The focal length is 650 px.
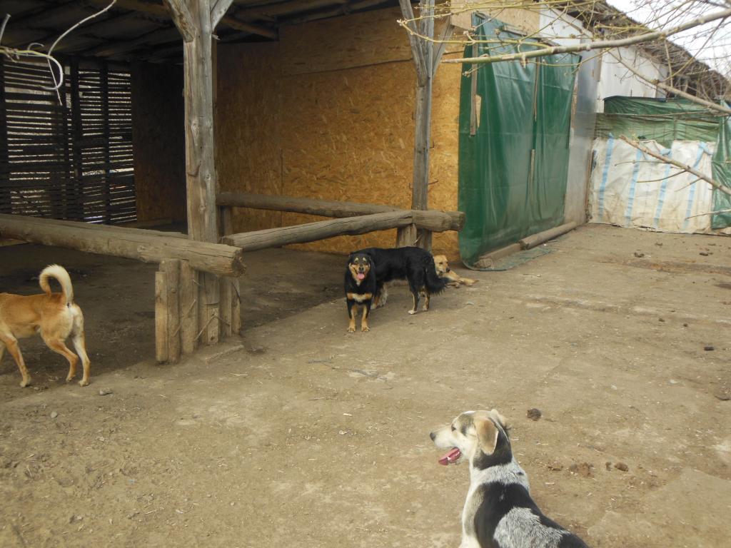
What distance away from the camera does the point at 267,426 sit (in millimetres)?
4469

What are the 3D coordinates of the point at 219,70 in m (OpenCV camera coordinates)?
(-2.71, -3.78, 12.02)

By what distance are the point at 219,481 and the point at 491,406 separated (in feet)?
6.84

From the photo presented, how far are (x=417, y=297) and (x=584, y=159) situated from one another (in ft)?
27.7

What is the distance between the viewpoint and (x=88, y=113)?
42.2ft

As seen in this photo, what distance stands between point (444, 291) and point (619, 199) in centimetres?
785

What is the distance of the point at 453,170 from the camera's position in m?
9.66

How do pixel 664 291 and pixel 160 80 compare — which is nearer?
pixel 664 291

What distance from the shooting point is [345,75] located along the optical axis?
10430mm

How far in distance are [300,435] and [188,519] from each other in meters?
1.11

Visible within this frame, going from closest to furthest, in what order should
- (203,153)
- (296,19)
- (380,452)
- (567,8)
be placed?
(567,8)
(380,452)
(203,153)
(296,19)

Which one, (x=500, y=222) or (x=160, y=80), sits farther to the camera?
(x=160, y=80)

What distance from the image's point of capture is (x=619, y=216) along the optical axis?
14.5 metres

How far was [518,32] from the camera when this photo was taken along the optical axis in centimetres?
995

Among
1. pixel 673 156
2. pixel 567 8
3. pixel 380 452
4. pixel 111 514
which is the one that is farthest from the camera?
pixel 673 156

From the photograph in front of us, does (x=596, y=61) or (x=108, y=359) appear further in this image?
(x=596, y=61)

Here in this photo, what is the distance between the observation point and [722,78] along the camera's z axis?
5387 mm

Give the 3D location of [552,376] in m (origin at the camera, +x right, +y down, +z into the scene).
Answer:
(1.57, 0.86, 5.42)

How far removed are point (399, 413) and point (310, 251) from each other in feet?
22.9

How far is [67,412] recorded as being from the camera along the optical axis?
458cm

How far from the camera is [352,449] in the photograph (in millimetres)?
4156

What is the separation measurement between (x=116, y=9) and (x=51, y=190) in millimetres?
4546

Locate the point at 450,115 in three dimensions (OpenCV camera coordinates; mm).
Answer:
(1259, -2334, 9555)
